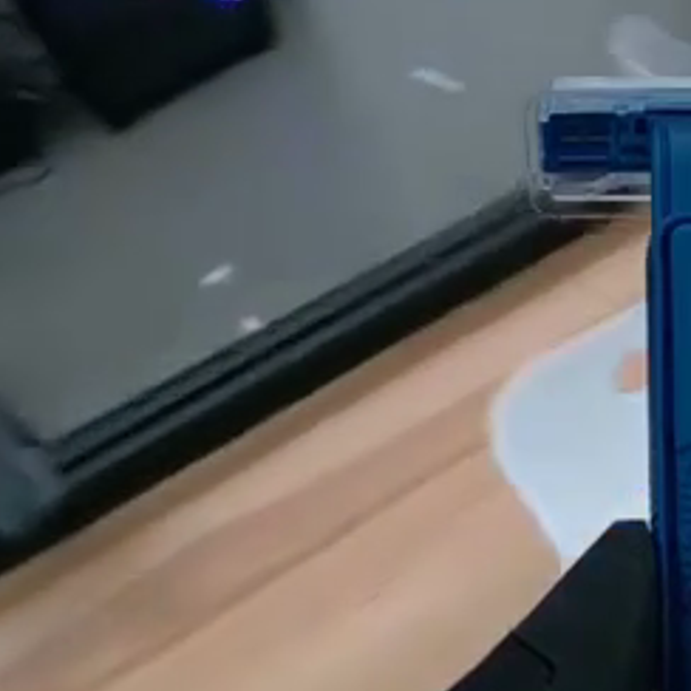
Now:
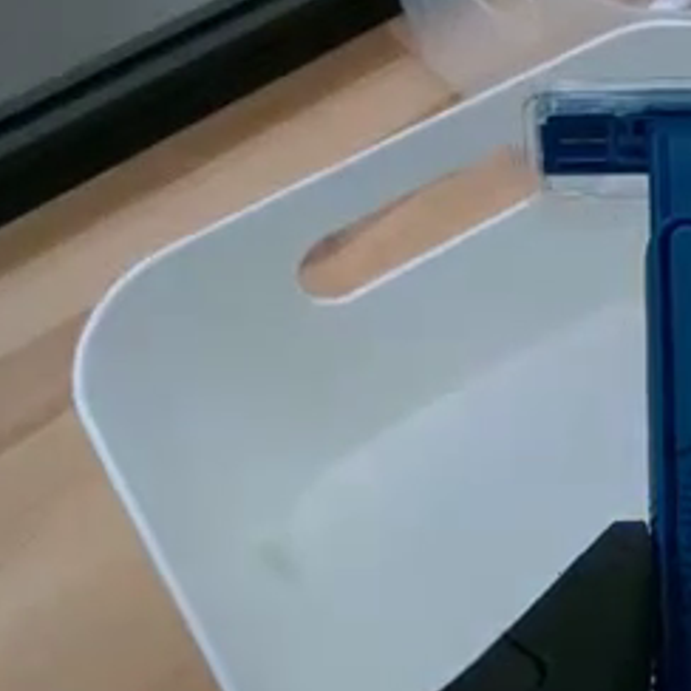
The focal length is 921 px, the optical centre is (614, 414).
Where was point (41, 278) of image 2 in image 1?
[403, 394]
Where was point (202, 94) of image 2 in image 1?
[512, 264]
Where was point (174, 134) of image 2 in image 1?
[491, 292]
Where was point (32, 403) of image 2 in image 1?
[401, 479]
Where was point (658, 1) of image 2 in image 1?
out of view
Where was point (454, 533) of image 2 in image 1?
out of view
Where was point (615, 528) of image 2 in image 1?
on the gripper
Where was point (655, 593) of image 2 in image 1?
on the gripper
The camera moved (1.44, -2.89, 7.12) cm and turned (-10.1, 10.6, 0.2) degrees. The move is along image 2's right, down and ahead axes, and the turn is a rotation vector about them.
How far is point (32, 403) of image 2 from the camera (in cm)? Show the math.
In image 1: (401, 479)
Lens distortion: small
Corrected for the turn = (401, 479) rotated by (10.1, -10.6, -0.2) degrees = (210, 316)
Parallax in x = 210 − 32 = 178 px
Pixels from centre = 210 − 614 = -404 px
Depth = (focal length × move right − pixels from centre × move ahead) / parallax = (921 × 1.44 − (-404) × 7.12) / 178 = (1326.24 − (-2876.48)) / 178 = 4202.72 / 178 = 23.6 cm
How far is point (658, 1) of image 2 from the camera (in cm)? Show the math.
In image 1: out of view, so can't triangulate
Depth by eye ≈ 28.1 cm
